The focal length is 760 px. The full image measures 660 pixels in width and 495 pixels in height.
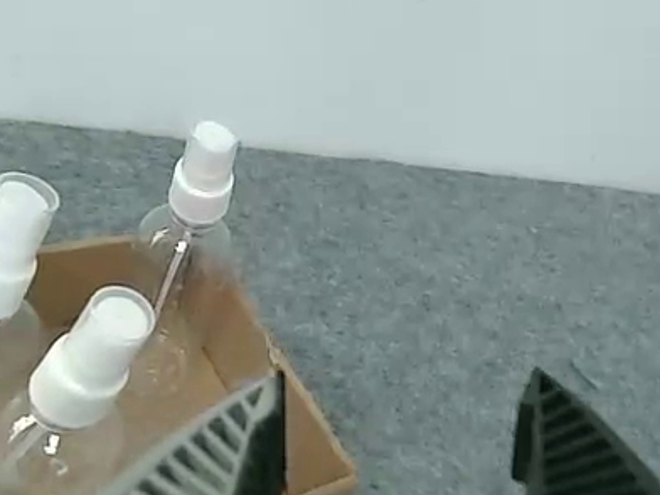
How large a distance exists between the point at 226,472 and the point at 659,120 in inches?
26.37

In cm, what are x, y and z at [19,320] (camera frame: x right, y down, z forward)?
(-10.2, 2.4, 25.6)

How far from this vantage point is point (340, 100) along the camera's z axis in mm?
560

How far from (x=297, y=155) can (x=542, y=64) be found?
20.6 centimetres

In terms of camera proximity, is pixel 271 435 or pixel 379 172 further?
pixel 379 172

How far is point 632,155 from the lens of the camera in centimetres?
70.2

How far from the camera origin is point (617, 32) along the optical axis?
590 mm

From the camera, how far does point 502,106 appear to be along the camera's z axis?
0.61 m

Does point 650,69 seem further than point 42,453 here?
Yes

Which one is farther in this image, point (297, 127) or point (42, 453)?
point (297, 127)

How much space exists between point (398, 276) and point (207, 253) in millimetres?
203

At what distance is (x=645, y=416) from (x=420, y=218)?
209 mm

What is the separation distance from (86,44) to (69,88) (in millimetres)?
32

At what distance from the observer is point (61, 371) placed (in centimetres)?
20.8

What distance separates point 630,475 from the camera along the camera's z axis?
97mm

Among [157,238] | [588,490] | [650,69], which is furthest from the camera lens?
[650,69]

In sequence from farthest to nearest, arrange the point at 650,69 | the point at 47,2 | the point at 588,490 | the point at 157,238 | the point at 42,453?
the point at 650,69, the point at 47,2, the point at 157,238, the point at 42,453, the point at 588,490

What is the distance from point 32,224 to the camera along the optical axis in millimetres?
227

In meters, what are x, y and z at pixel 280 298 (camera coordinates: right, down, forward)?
(-0.029, 0.031, 0.452)

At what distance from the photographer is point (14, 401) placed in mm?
231

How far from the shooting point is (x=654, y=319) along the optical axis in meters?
0.57

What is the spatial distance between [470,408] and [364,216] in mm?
169

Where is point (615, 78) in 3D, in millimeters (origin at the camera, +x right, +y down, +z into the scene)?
(237, -141, 625)
